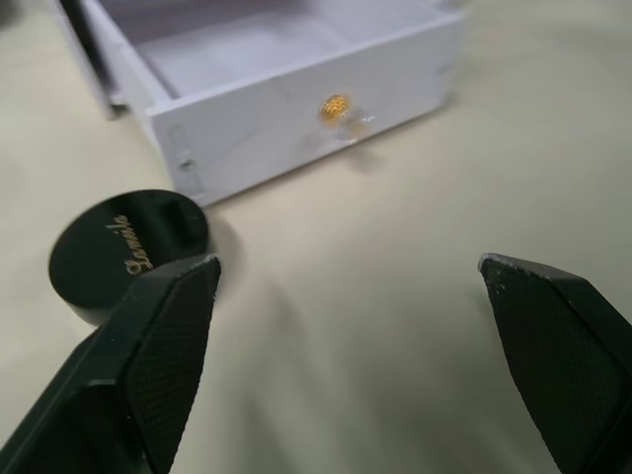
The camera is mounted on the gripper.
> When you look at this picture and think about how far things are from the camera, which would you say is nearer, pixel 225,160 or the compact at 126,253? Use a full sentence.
Of the compact at 126,253 and pixel 225,160, the one nearer the lens is the compact at 126,253.
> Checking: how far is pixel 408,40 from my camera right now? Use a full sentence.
Measured from the camera, pixel 408,40 is 177 millimetres away.
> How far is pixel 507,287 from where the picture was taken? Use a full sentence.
The range from the camera to pixel 507,287 is 89 millimetres.
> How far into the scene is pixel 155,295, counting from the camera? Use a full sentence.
Pixel 155,295 lies at roughly 69 millimetres from the camera.
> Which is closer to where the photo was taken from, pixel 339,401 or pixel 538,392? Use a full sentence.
In the depth comparison of pixel 339,401 and pixel 538,392, the closer one is pixel 538,392.
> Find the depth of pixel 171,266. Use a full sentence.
In camera coordinates, pixel 171,266 has a depth of 83 millimetres.
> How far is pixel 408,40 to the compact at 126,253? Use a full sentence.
The 3D distance between pixel 408,40 and the compact at 126,253 comes to 150 millimetres.
